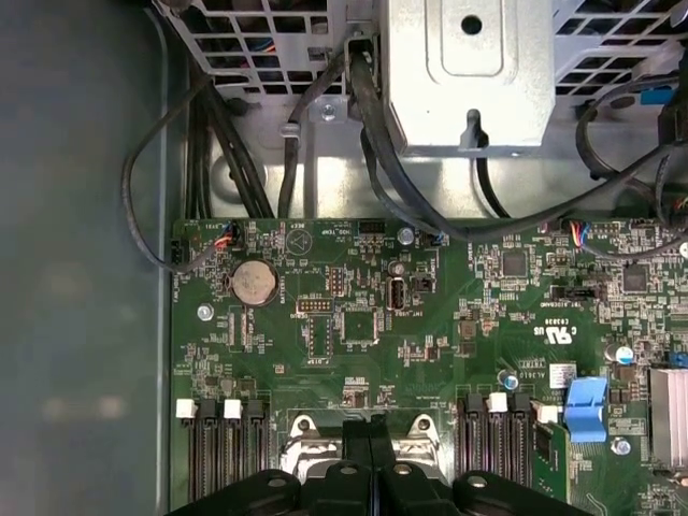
Seen from the camera, the point at (370,491) lies at a depth of 9.7 centimetres.
The point at (424,455) is at a depth of 19.1 centimetres.
The distance from the point at (352,118) to the point at (633,427) is 20.1 centimetres.
The point at (19,47) has a depth from the camera of 11.0 centimetres.
